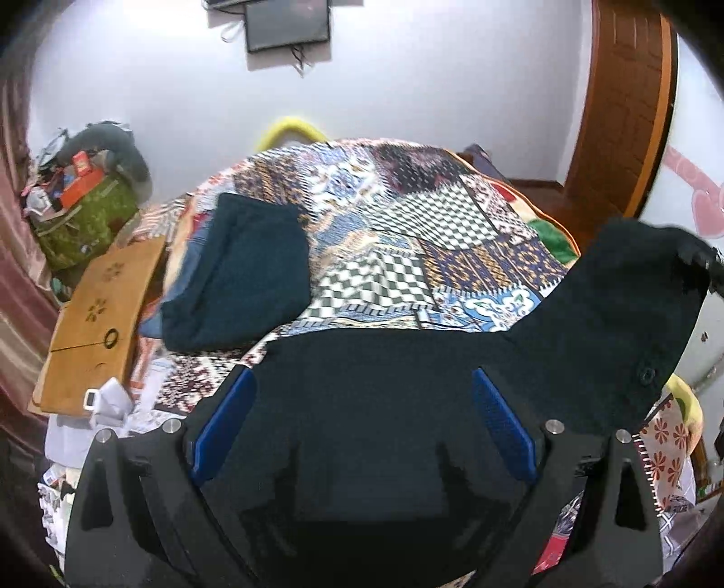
Question: Check whether the distance from the camera to point (296, 241) exceeds 30 centimeters.
Answer: yes

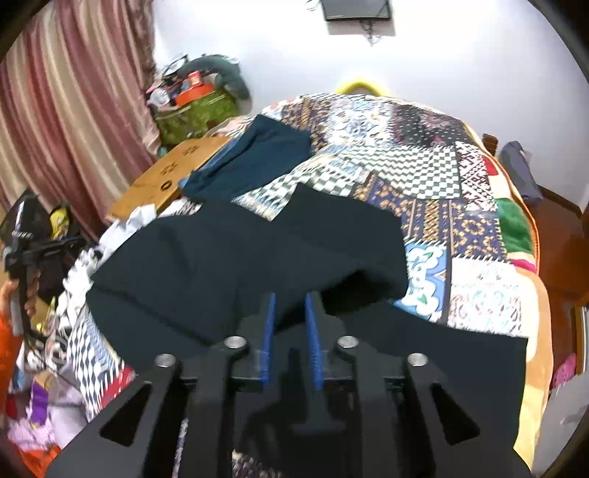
Question: Check whether the distance from the camera to point (228, 109) exceeds 280 centimeters.
Answer: no

